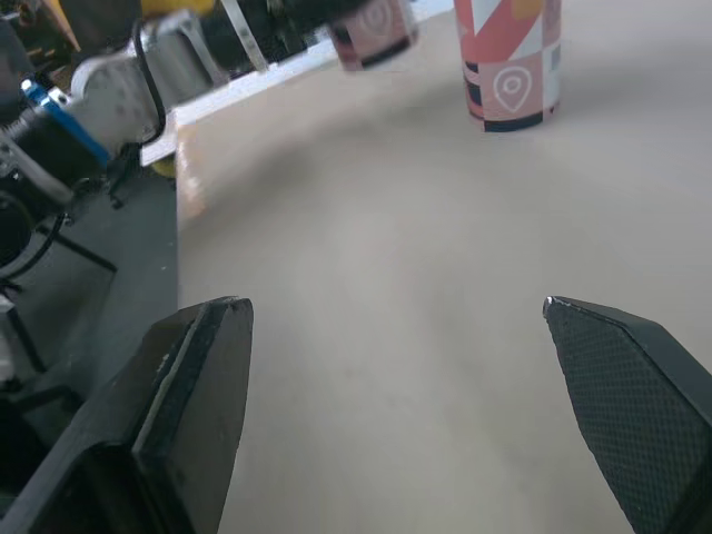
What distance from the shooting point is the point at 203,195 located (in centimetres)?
37.5

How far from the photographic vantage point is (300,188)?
1.088ft

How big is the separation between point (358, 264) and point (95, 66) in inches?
9.29

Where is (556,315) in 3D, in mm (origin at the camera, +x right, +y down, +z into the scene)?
(46, 11, 100)

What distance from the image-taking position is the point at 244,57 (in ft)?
1.081

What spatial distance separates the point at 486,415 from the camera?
0.165m

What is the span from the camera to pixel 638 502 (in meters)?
0.070

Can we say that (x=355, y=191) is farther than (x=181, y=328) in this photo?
Yes

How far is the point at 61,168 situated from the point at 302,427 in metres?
0.266

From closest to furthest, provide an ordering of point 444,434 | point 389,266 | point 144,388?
point 144,388 < point 444,434 < point 389,266

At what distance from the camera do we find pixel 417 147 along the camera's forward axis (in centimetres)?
32.3

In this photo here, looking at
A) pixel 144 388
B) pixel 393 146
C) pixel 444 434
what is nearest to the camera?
pixel 144 388

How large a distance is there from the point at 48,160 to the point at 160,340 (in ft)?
1.024

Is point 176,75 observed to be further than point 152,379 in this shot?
Yes

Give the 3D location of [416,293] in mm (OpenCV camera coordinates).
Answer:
(31, 12, 222)

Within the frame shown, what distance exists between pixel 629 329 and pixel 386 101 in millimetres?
355

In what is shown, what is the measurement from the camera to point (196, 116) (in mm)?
526

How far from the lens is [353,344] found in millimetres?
213

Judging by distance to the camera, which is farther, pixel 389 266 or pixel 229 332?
pixel 389 266

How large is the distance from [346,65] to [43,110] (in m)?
0.221

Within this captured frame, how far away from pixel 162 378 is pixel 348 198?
249 mm

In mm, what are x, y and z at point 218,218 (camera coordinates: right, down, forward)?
(-107, -40, 339)

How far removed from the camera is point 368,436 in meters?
0.176
